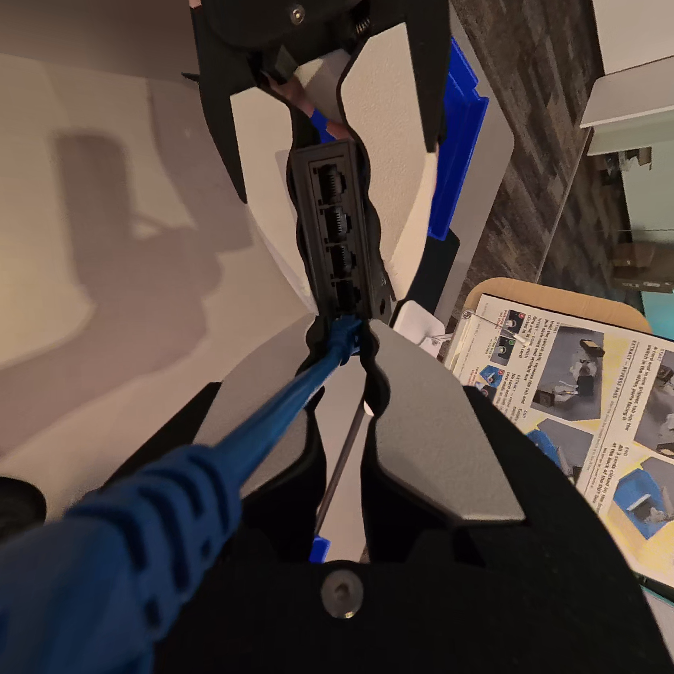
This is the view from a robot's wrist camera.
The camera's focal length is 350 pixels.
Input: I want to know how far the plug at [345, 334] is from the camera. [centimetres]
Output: 12.9 cm.
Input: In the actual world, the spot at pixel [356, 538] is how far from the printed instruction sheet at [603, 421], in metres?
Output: 0.500 m.
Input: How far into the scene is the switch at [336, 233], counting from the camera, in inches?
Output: 5.5 in.
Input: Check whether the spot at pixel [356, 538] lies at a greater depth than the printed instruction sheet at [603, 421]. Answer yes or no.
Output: Yes.
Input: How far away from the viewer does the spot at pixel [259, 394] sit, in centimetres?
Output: 8.9 cm.
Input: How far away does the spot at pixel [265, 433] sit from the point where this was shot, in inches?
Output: 3.0 in.
